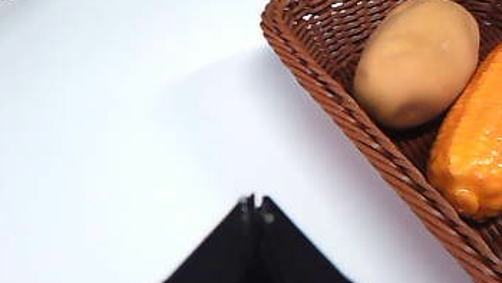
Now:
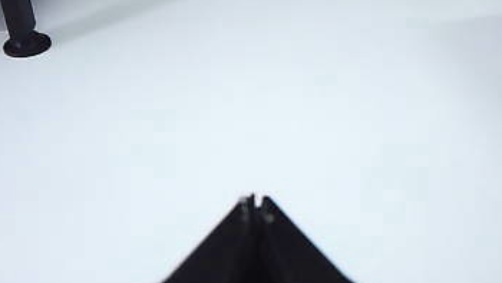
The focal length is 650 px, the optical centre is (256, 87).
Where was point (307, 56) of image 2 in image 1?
[44, 156]
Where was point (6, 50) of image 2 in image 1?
out of view
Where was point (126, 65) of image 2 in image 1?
out of view
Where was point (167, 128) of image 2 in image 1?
out of view
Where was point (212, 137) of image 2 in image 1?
out of view
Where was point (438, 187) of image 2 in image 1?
out of view
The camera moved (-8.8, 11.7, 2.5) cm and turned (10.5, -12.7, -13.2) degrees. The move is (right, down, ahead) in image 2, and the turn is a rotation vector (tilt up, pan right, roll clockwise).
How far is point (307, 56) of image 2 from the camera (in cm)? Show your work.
Same point in image 1: (44, 156)
Lens distortion: small
Corrected for the turn = (44, 156) rotated by (-10.5, 12.7, 13.2) degrees = (167, 239)
Parallax in y = 239 - 56 = 183 px
Pixels from centre = 239 - 87 = 152 px
Depth = (focal length × move down - pixels from centre × move ahead) / parallax = (650 × 11.7 - 152 × 2.5) / 183 = (7605 - 380) / 183 = 7225 / 183 = 39.5 cm
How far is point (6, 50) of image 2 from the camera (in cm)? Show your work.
Same point in image 1: out of view, so can't triangulate
Depth ≈ 40.7 cm
